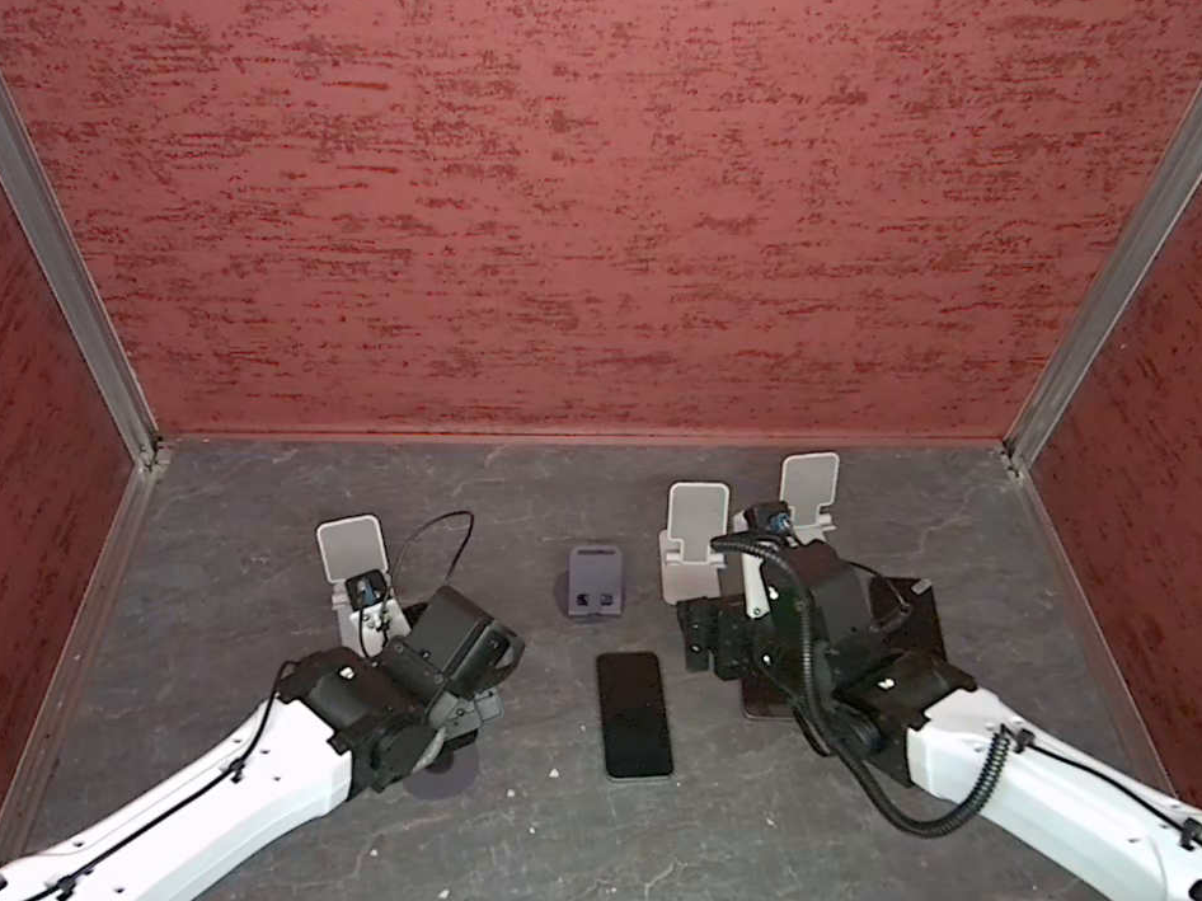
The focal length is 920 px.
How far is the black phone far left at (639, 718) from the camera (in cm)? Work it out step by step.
Real size ≈ 12.6 cm
Edges: (639, 661), (639, 775)
Size in pixels = 775 - 661 = 114 px
Distance = focal length * real size / size in pixels = 920 * 12.6 / 114 = 101.7 cm
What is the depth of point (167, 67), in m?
0.884
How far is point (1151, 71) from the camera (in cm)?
89.2
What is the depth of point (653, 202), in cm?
98.7
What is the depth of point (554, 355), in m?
1.153
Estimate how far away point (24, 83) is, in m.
0.901
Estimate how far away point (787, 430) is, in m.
1.263
